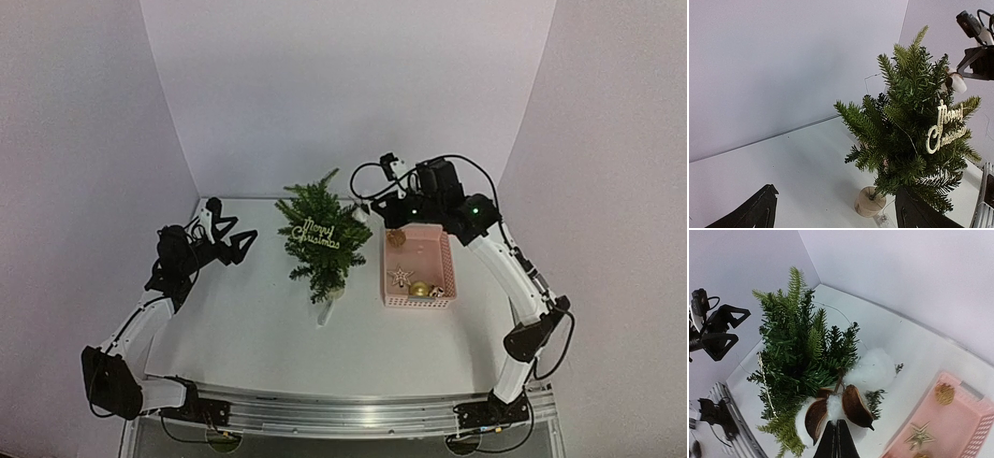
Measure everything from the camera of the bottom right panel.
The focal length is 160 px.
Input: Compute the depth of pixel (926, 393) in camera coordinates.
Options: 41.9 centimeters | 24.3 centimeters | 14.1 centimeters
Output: 41.9 centimeters
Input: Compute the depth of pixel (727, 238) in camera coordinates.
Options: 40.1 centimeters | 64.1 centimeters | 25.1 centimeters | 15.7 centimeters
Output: 40.1 centimeters
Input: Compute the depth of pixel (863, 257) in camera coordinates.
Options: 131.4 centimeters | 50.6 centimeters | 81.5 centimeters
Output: 50.6 centimeters
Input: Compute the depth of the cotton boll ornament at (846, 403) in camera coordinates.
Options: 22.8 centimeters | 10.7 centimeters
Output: 10.7 centimeters
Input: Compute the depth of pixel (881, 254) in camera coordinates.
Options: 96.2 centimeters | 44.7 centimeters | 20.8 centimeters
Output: 44.7 centimeters
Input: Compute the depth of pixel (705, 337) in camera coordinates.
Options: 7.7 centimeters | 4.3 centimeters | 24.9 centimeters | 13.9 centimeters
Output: 24.9 centimeters
